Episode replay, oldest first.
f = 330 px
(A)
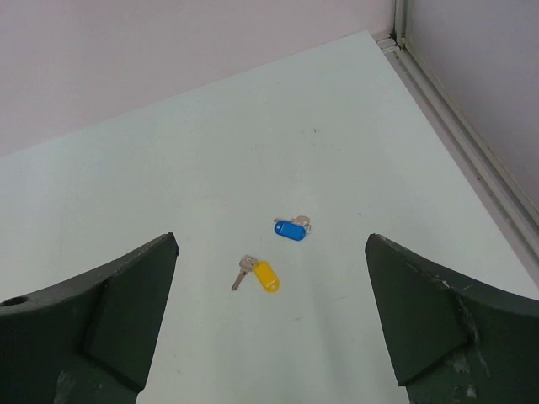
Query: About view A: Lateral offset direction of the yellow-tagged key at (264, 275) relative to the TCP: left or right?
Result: left
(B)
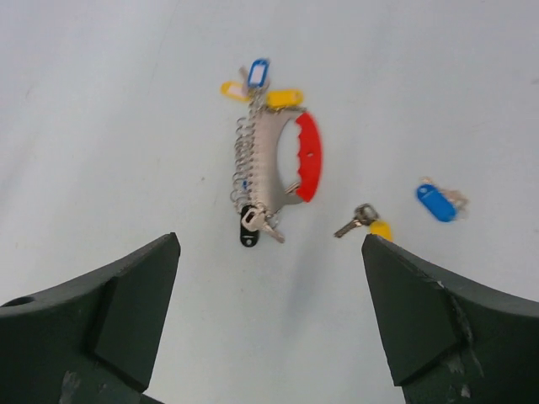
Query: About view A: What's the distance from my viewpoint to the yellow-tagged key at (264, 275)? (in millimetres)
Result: approximately 446 mm
